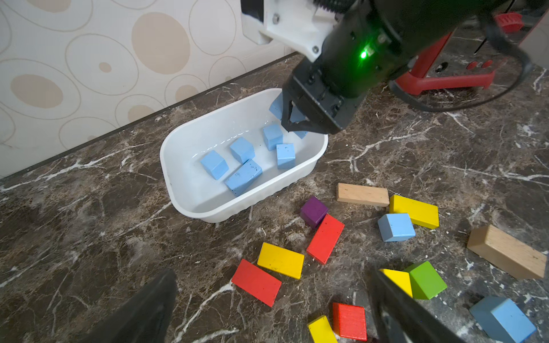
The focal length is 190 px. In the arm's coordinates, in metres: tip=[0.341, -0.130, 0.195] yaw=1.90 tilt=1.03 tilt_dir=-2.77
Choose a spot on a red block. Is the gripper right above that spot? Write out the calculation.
Red block: at (257, 282)
Where the gripper would land: (281, 291)
Error right in the picture ~ -0.031 m
Error up in the picture ~ 0.009 m
Picture right, in the arm's axes = (cos(yaw), sin(yaw)) = (cos(1.90), sin(1.90)) = (-0.323, 0.946)
Picture up, in the arm's axes = (-sin(yaw), cos(yaw)) = (-0.946, -0.323)
Move = error right * picture right + error up * picture up = -0.031 * (-0.323, 0.946) + 0.009 * (-0.946, -0.323) = (0.001, -0.032) m
Target = tip + move = (0.341, -0.130) + (0.001, -0.032) = (0.342, -0.162) m
Length of the move = sqrt(0.001**2 + (-0.032)**2) = 0.032 m
Lined up (within 0.02 m)? 0.032 >= 0.02, so no
